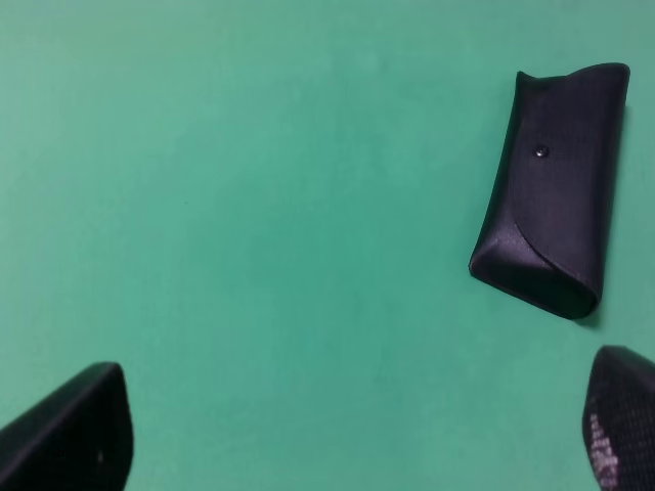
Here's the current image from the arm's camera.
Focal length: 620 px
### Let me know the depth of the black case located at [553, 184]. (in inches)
approximately 14.7 in

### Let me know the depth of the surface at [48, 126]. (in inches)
approximately 15.1 in

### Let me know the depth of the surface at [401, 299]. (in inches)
approximately 14.0 in

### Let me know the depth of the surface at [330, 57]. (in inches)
approximately 16.9 in

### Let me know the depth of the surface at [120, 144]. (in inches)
approximately 15.1 in

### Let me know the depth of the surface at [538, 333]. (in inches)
approximately 14.0 in

